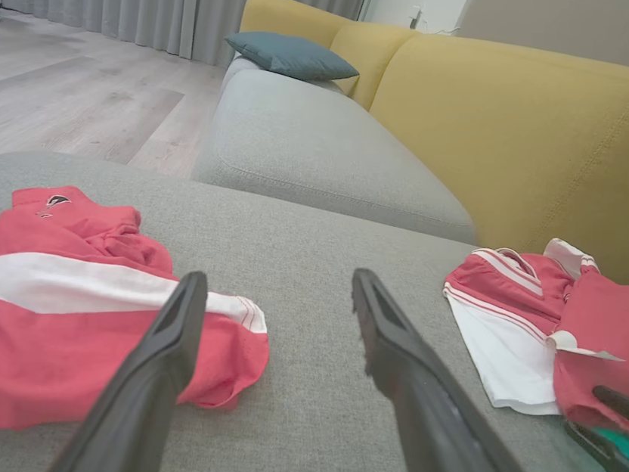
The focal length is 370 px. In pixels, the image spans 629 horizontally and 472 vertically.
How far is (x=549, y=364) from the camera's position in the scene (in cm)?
31.5

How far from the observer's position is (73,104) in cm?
150.7

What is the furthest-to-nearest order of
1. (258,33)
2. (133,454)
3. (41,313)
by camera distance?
(258,33) → (41,313) → (133,454)

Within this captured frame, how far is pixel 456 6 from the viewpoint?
70.50 inches

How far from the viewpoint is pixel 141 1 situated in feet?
9.90

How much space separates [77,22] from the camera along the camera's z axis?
3.02 m

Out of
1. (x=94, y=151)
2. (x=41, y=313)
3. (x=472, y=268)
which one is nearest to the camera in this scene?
(x=41, y=313)

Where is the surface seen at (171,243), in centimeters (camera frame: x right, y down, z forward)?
(-12.0, 0.7, 30.2)

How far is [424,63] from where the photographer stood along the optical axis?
4.155 ft

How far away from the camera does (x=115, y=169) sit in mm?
415

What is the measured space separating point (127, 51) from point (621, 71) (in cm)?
313.4

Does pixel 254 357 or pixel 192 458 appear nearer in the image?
pixel 192 458

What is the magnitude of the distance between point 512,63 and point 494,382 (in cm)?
85.7

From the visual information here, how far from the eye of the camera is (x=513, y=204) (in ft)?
2.45

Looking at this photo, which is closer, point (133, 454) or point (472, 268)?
point (133, 454)

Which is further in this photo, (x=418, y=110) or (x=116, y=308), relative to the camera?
(x=418, y=110)

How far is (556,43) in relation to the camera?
1.18 m

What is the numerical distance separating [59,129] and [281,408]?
146.5 centimetres

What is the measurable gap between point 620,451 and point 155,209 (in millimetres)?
401

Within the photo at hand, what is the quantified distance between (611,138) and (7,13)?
3.95m

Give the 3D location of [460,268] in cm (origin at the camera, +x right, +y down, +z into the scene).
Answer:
(14.6, 3.4, 38.6)

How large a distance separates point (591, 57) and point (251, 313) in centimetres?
125.0

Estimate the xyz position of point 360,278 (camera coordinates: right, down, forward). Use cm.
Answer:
(1.2, 1.1, 10.0)
